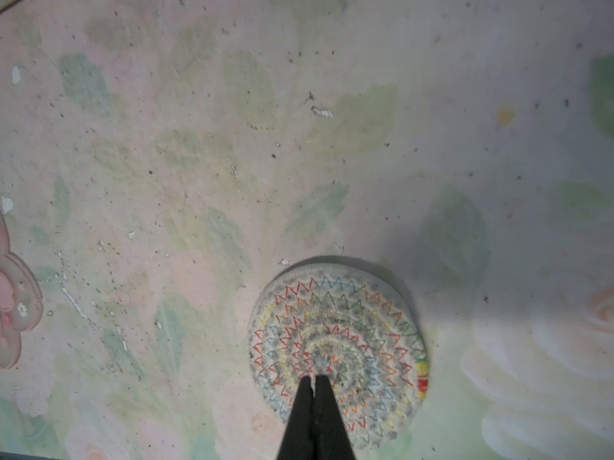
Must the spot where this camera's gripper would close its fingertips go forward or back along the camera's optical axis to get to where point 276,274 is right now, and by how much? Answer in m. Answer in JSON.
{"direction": "forward", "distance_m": 0.061}

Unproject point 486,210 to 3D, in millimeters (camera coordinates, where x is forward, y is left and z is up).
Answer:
(118, -82, 8)

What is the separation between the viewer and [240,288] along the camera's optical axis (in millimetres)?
162

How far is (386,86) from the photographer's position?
0.124 meters

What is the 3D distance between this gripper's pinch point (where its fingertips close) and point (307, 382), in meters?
0.008

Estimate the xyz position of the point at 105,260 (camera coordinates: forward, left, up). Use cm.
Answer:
(18.8, 14.5, -2.1)

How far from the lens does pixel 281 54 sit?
0.136 m

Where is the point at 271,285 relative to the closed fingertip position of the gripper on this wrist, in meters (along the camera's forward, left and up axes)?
(0.061, 0.022, 0.023)

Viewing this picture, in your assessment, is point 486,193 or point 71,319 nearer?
point 486,193

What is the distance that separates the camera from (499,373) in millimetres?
125

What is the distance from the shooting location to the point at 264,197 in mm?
148

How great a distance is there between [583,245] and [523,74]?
73 millimetres

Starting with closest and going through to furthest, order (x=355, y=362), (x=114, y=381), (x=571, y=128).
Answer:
(x=571, y=128) → (x=355, y=362) → (x=114, y=381)

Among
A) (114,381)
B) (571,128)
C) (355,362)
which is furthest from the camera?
(114,381)

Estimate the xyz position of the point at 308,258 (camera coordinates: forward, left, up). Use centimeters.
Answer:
(14.6, -0.1, -1.5)

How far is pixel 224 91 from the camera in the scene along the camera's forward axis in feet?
0.485

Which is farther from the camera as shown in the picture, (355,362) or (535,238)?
(355,362)

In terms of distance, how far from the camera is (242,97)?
14.5 cm

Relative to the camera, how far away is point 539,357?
0.392 ft

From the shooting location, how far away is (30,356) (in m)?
0.237

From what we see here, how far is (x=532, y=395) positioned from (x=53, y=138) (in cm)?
32.8

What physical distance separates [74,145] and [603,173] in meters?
0.295

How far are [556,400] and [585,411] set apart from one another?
0.040 ft

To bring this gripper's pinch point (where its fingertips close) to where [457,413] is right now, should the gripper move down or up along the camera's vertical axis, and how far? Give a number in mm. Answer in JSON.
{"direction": "down", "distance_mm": 38}

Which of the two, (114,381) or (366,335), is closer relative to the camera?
(366,335)

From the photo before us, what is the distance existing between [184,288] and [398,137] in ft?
0.512

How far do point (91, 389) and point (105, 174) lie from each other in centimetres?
17.4
